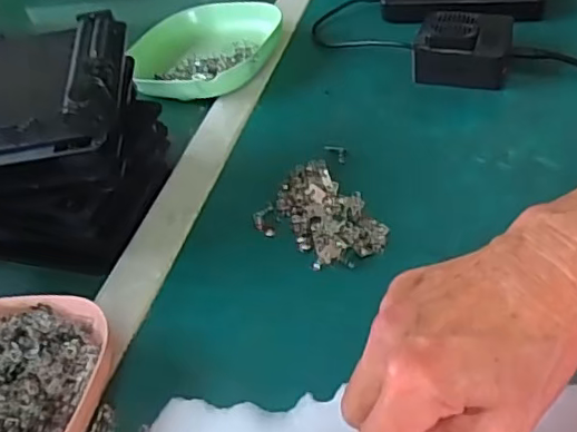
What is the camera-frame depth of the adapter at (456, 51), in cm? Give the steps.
Edges: (412, 51), (512, 51)
Actual size across the line of sight ≈ 8.6 cm
Apparent size = 512 - 412 = 100 px
Focal length ≈ 640 px
Depth = focal length · actual size / apparent size = 640 · 8.6 / 100 = 55.0 cm
